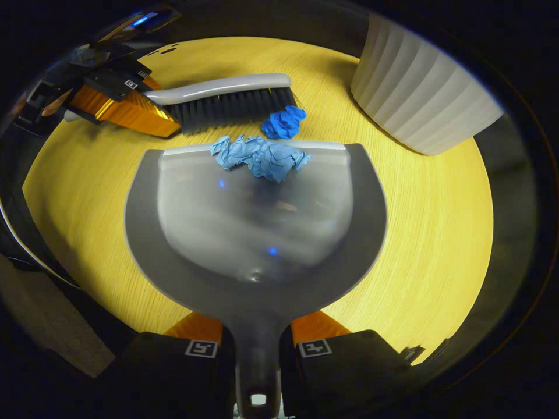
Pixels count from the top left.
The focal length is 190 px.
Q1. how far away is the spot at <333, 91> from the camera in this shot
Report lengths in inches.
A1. 11.3

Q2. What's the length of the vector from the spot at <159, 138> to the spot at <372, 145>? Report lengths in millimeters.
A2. 335

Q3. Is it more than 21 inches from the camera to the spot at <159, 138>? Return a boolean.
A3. false

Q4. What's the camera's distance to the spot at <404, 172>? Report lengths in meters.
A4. 0.247

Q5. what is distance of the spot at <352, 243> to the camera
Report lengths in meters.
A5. 0.148

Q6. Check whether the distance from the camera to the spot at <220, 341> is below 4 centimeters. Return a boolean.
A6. false

